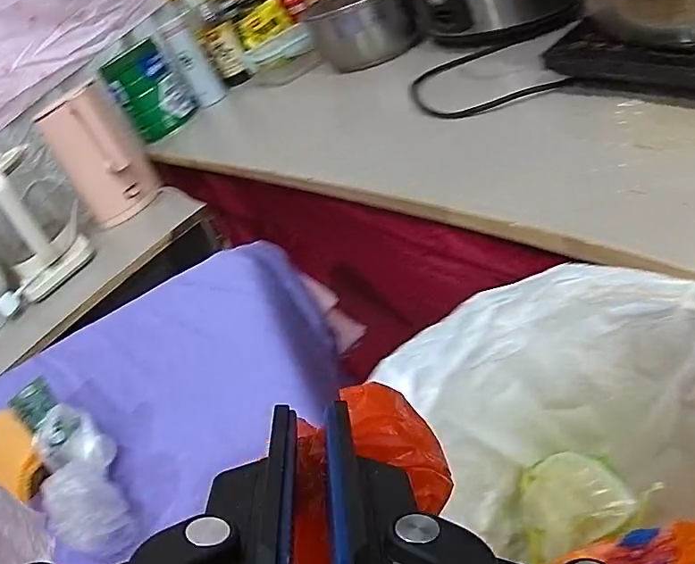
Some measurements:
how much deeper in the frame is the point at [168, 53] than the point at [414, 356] Approx. 25.1 inches
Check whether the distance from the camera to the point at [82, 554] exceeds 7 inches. Yes
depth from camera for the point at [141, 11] Approx. 40.3 inches
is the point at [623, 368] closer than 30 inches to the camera Yes
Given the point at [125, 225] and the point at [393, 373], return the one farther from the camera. The point at [125, 225]
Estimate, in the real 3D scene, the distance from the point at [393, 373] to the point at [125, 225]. Approx. 28.2 inches
